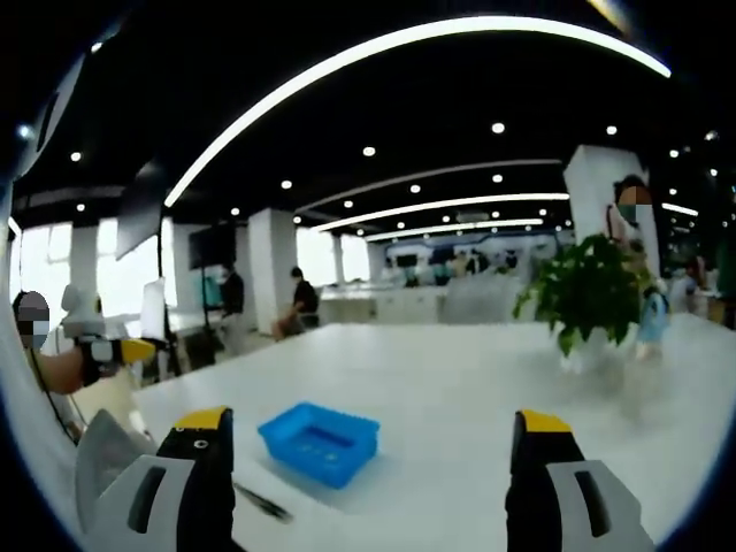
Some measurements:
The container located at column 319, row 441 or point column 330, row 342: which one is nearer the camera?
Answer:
the container located at column 319, row 441
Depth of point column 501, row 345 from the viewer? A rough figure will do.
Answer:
0.76m
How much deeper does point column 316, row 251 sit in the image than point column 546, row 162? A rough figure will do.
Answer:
2.58m
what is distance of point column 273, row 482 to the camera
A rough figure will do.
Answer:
0.25m
